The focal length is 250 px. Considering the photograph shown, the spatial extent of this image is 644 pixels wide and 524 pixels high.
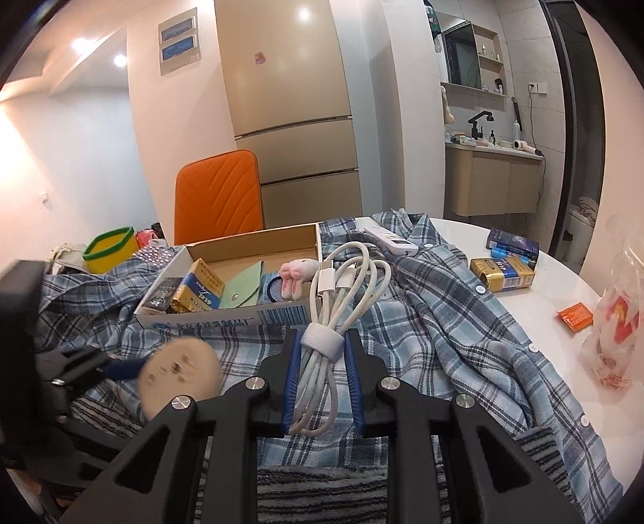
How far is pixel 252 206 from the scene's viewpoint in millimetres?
624

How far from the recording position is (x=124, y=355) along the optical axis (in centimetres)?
22.7

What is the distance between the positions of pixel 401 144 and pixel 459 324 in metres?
1.114

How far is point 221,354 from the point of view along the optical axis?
23.6 cm

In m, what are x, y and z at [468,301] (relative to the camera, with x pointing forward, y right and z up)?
(0.209, 0.142, -0.029)

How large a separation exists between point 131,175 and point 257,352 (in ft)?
11.423

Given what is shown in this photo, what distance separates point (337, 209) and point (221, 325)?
967 mm

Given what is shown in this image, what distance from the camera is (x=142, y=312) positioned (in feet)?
0.819

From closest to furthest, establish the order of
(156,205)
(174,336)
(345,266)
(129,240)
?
(345,266)
(174,336)
(129,240)
(156,205)

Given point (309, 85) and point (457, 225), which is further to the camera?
point (309, 85)

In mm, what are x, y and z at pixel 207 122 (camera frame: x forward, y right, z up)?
(1261, -736, 961)

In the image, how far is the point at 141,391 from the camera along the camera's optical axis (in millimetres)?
133

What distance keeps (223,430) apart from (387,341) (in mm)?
194

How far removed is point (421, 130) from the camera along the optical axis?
0.990 m

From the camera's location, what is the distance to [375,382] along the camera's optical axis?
0.267ft

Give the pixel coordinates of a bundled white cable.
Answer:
[338, 314]

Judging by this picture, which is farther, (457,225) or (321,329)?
(457,225)

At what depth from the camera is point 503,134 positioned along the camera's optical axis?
1.278 meters
